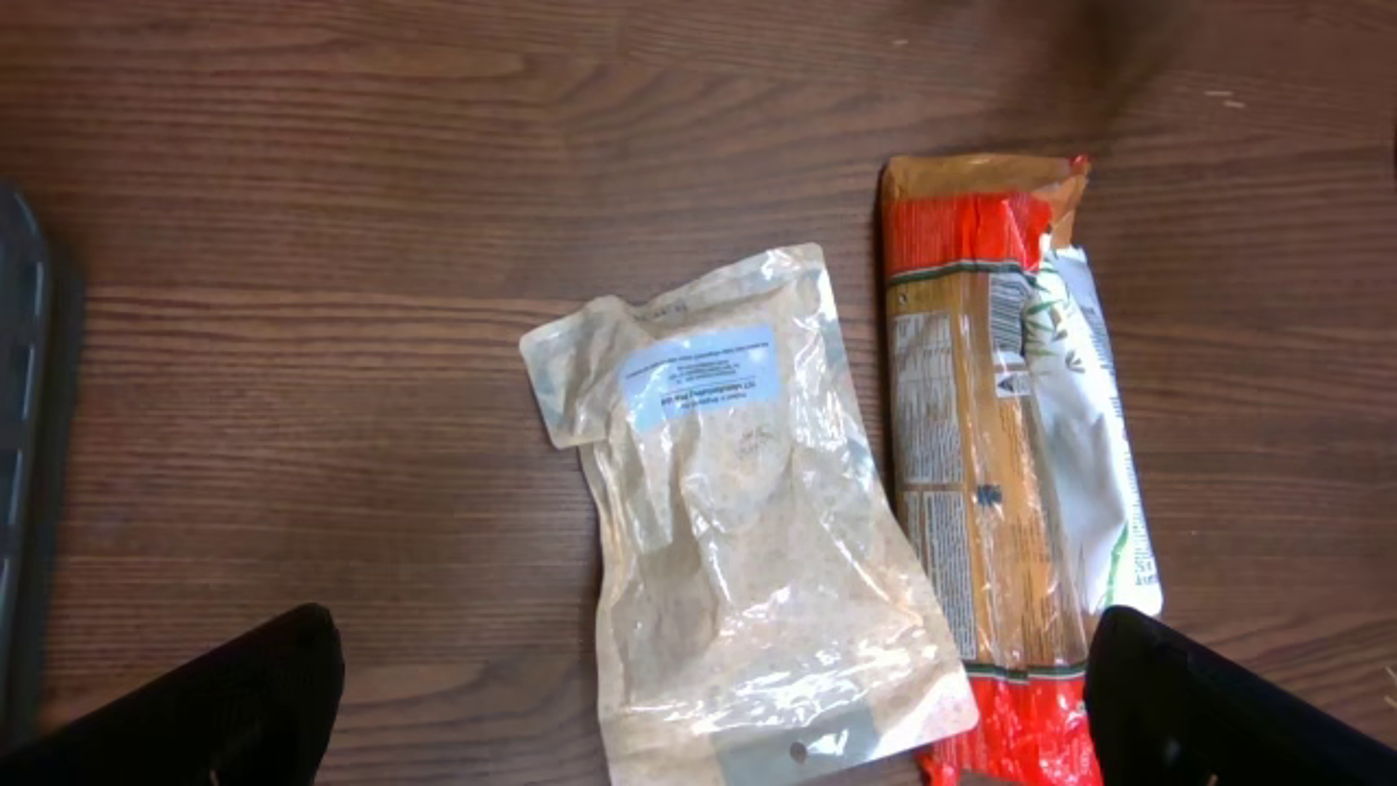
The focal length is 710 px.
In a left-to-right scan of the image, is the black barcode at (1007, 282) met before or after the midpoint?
after
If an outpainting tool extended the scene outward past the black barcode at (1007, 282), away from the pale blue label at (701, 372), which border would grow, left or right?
right
